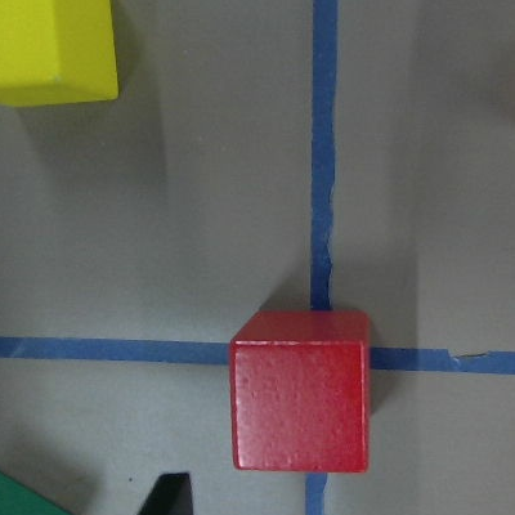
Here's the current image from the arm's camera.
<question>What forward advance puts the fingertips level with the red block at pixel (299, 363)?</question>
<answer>5.2 cm</answer>
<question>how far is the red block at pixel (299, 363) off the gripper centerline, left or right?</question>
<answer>2.2 cm to the left</answer>
